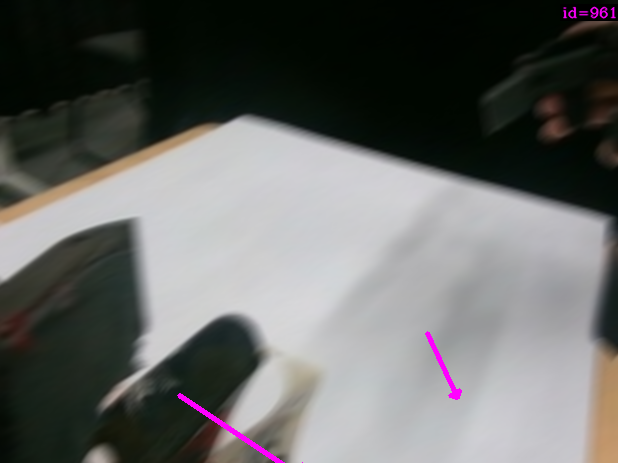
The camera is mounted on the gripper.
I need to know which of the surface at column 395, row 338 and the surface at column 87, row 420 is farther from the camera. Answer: surface at column 395, row 338
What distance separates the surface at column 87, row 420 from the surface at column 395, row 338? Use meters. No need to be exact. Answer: 0.3
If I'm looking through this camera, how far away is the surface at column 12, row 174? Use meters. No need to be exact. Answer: 1.7
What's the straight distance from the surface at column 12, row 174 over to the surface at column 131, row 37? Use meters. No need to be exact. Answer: 0.6
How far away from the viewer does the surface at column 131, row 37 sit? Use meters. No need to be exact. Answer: 1.8
